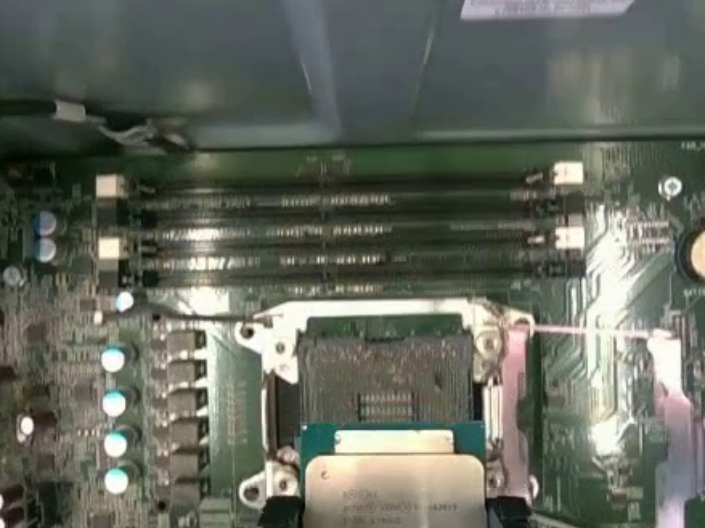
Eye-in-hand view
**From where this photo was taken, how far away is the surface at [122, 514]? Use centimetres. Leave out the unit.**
22.0

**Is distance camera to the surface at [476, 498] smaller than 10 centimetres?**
no

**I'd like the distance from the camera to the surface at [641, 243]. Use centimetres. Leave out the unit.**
21.8

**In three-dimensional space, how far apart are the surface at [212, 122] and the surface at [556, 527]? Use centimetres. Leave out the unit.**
17.7

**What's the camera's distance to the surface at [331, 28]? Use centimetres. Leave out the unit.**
12.3

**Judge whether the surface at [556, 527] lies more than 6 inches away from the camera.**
yes

